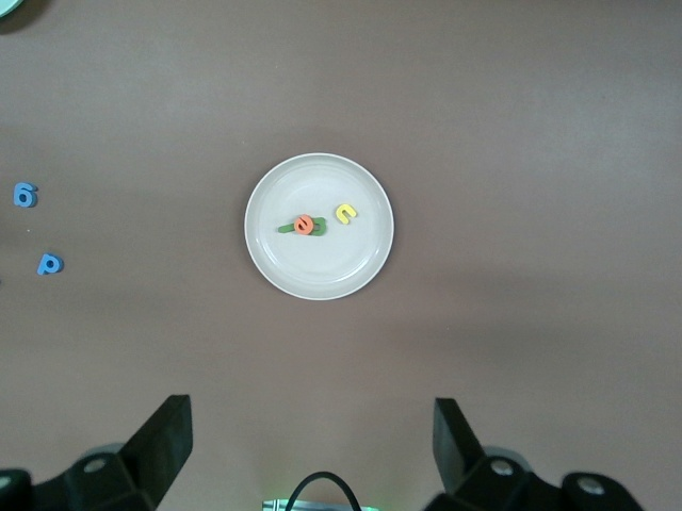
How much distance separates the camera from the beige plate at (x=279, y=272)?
57.7 cm
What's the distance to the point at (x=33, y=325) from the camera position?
61.4 cm
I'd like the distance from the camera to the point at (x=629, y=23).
51.5 cm
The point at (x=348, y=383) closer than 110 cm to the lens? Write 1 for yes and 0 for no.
1
